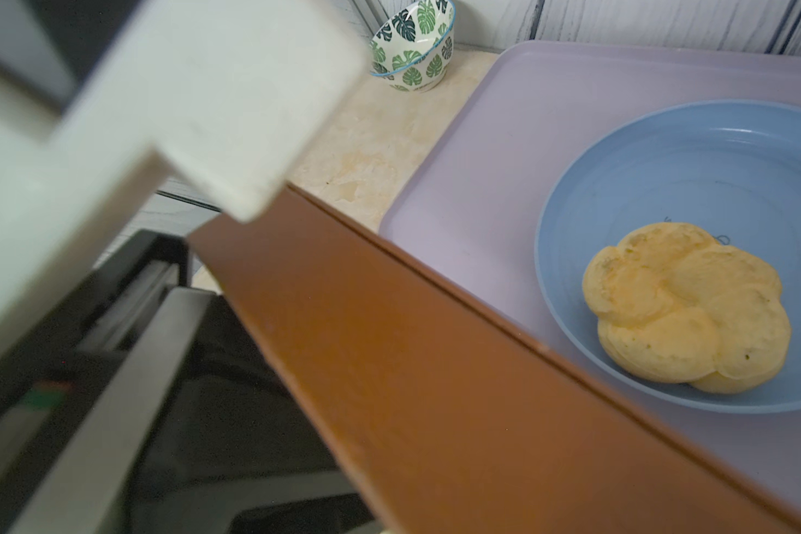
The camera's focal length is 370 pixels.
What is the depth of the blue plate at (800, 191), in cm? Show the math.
Real size ≈ 18.6 cm
Edge pixels: (735, 412), (749, 101)
Size in the image = √((749 - 735)² + (412 - 101)²) = 311 px
Depth = focal length · real size / size in the image = 370 · 18.6 / 311 = 22.1 cm
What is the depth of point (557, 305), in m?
0.25
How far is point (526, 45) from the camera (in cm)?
39.5
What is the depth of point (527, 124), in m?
0.35
